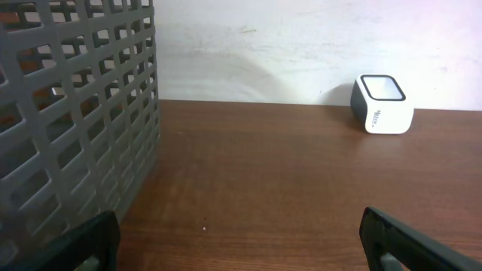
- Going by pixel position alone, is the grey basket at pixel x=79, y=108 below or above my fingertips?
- Above.
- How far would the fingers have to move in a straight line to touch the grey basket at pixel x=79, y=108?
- Roughly 0.160 m.
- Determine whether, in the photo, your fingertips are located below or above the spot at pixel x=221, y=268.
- Above.
